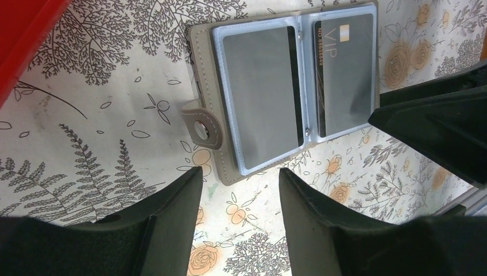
For alignment with the card holder at 288,97, is a rightward move of the end effector required? Answer: Yes
How far must the jaws travel forward to reach the level of the card holder at 288,97 (cm)? Just the number. Answer: 5.1
